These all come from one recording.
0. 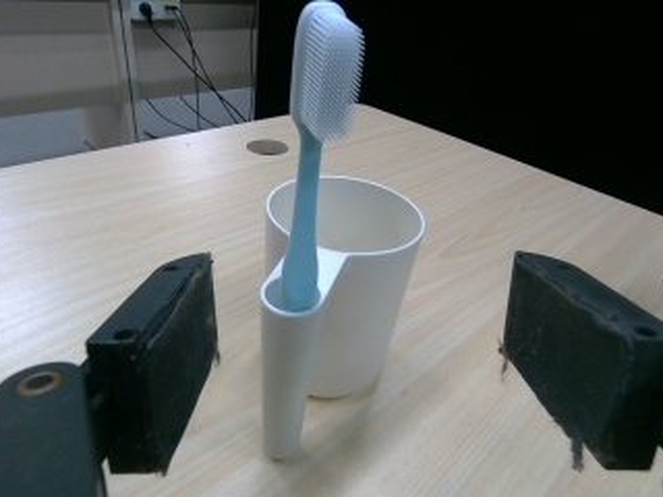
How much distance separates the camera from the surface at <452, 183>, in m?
0.485

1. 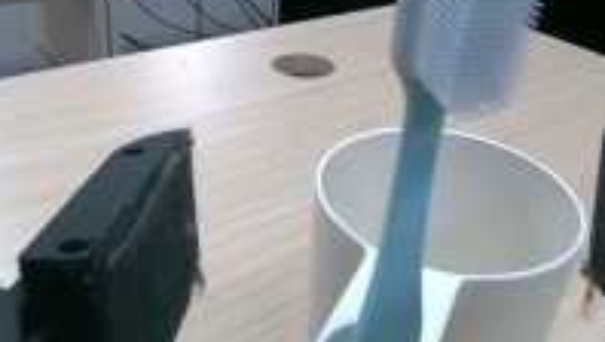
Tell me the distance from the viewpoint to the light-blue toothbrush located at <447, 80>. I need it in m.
0.076

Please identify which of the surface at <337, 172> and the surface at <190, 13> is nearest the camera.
surface at <337, 172>

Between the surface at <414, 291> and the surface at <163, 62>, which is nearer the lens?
surface at <414, 291>

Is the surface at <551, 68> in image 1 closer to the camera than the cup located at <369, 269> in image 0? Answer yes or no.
No

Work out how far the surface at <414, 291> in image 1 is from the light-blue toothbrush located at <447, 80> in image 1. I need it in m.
0.047

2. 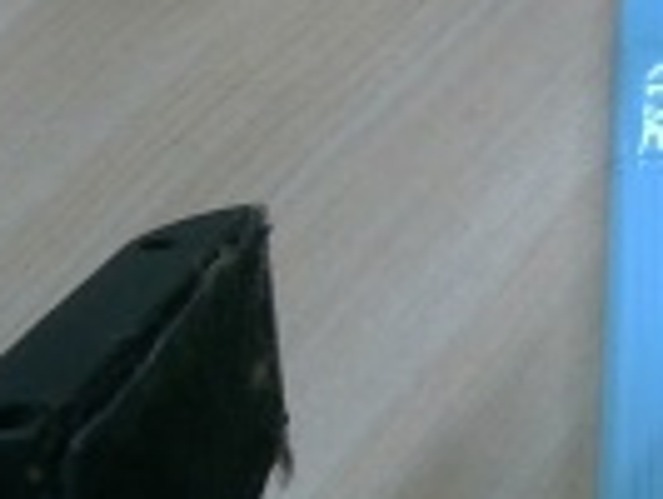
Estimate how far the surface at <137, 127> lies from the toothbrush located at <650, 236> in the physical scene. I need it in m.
0.072

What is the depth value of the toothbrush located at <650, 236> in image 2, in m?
0.132

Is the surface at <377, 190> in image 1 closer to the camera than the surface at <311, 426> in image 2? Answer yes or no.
No

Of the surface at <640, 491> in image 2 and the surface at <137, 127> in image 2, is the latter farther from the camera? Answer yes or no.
Yes

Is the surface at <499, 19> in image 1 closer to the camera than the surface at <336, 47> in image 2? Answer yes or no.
Yes

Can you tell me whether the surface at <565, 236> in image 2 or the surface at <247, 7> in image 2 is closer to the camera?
surface at <565, 236> in image 2

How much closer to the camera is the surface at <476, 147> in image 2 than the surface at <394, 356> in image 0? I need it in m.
0.121

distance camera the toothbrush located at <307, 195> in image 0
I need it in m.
0.127

